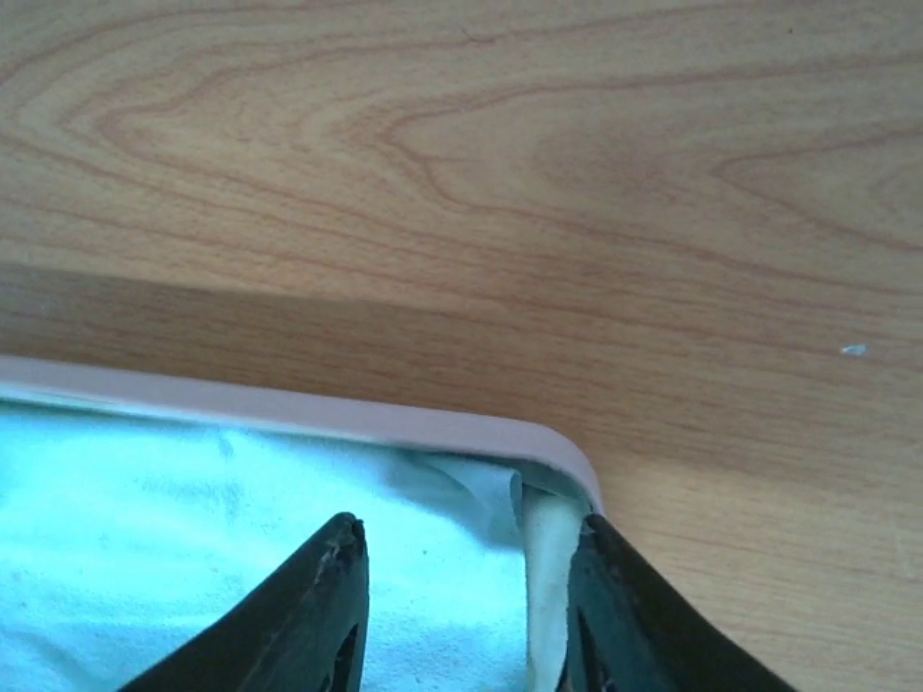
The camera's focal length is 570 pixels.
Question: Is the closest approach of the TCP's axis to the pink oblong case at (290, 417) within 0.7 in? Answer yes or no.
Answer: No.

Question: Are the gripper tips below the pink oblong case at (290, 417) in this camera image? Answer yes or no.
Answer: Yes.

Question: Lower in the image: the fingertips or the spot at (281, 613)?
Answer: The spot at (281, 613).

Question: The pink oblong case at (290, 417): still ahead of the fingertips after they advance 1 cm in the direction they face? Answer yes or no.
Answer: Yes.

